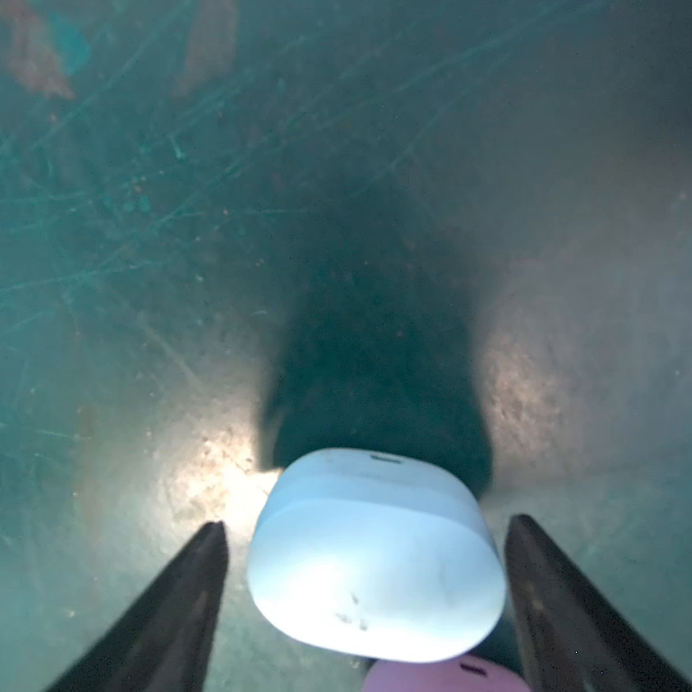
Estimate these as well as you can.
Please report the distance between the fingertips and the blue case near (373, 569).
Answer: 1.2 cm
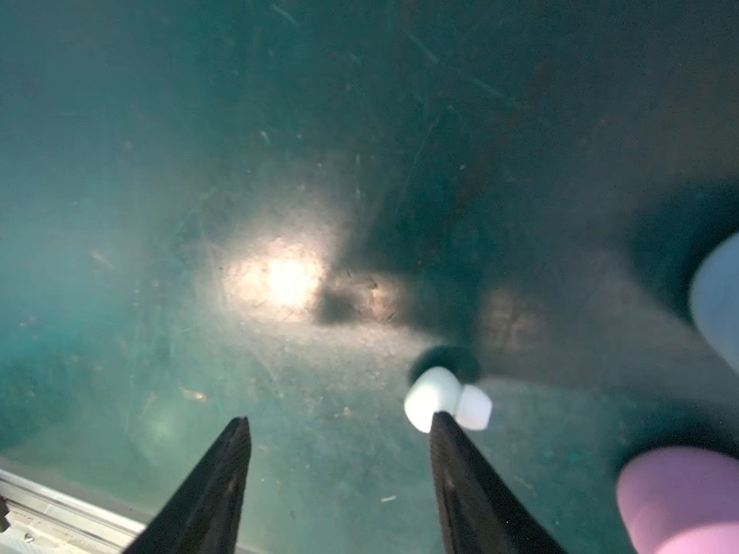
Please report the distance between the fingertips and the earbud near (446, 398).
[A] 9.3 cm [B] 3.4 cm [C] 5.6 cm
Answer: B
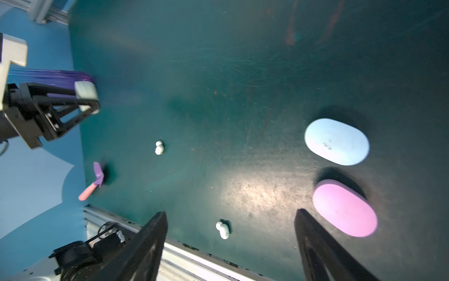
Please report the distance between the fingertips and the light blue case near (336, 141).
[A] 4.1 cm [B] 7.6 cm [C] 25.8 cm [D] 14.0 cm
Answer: D
